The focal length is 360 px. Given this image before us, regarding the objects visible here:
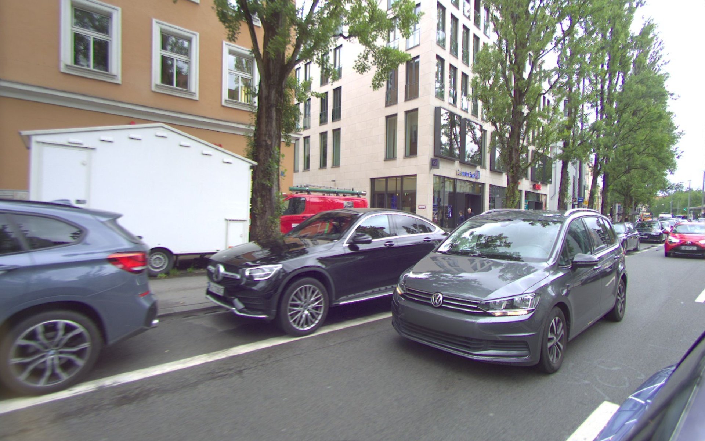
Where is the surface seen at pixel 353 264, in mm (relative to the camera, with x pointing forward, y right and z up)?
(5102, 80, -651)

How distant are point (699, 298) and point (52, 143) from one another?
12217 millimetres

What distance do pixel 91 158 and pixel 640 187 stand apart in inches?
2274

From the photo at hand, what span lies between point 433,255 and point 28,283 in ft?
13.5

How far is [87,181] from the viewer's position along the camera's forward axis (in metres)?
6.86

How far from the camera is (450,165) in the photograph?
25695 mm

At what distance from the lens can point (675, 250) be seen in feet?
49.9

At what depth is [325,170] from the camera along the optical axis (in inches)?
1271

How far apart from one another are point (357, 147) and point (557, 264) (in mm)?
25862

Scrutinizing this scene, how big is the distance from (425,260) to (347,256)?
3.64ft

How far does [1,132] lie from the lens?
11.1 meters

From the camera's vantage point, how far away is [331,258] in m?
4.78

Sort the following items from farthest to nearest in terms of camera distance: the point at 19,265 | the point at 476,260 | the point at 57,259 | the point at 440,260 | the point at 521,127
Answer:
the point at 521,127 → the point at 440,260 → the point at 476,260 → the point at 57,259 → the point at 19,265

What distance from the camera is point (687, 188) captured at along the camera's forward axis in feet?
221

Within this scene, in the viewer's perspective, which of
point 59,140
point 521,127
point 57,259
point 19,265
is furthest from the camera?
point 521,127

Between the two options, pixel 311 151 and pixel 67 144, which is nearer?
pixel 67 144

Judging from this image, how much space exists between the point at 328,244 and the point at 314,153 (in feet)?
96.5

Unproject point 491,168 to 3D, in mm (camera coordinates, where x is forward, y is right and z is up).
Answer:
(31180, 12325, 3930)

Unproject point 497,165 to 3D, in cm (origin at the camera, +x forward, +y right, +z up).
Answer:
(3092, 1268, 411)

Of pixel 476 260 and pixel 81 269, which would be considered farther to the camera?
pixel 476 260

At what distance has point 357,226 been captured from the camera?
5.34 meters

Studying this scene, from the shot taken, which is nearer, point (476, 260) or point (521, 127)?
point (476, 260)

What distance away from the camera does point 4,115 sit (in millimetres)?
11176
